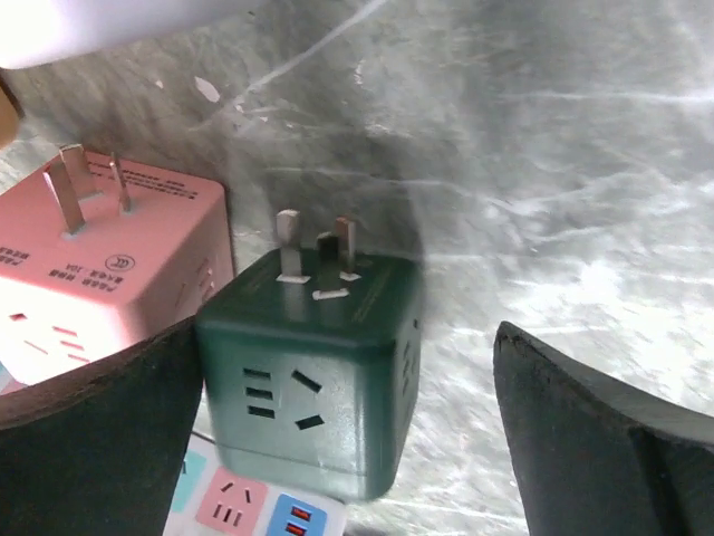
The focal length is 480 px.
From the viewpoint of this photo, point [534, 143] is thirteen centimetres away.
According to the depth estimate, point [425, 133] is thirteen centimetres from the camera.
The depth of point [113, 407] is nine centimetres.
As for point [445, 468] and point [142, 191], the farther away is point [445, 468].
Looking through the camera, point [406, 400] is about fifteen centimetres away.
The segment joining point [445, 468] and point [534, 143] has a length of nineteen centimetres.
